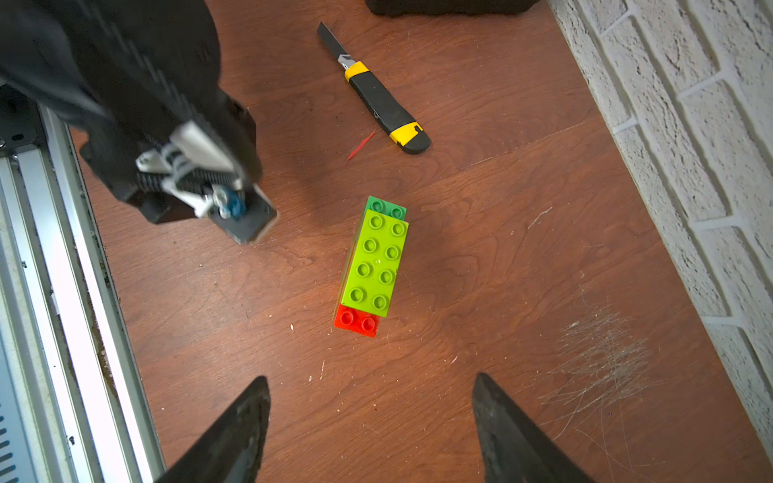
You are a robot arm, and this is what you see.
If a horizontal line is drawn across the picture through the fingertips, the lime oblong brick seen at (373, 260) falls above it.
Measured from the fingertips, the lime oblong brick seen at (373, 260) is 9.2 cm away.
